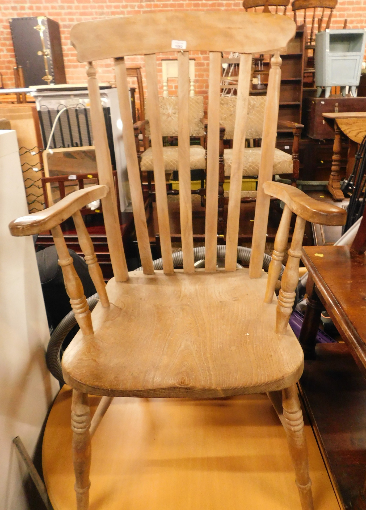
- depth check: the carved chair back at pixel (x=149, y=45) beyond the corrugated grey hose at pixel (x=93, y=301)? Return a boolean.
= False
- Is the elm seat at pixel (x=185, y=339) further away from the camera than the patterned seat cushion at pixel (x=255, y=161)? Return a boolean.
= False
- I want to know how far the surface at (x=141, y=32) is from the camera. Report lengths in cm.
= 124.8
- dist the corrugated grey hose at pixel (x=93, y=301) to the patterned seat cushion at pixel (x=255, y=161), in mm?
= 1612
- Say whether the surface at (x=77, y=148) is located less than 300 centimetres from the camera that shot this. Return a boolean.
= True
